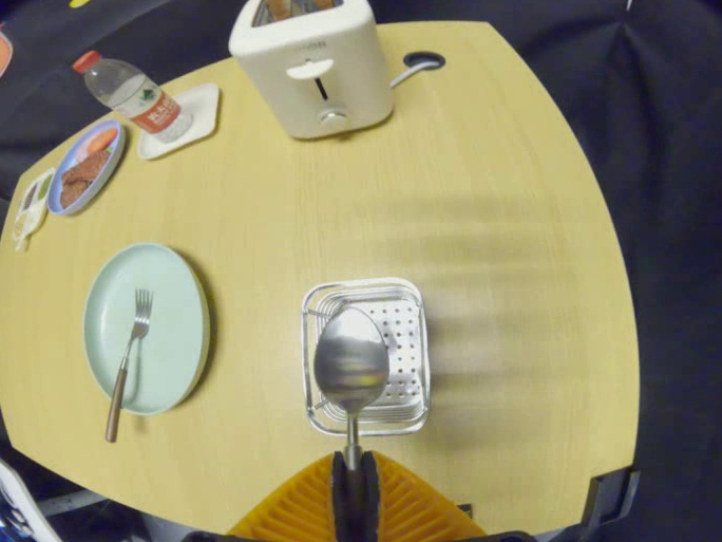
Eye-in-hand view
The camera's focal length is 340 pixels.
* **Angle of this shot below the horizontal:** 74°
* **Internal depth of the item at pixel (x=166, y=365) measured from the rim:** 2.1 cm
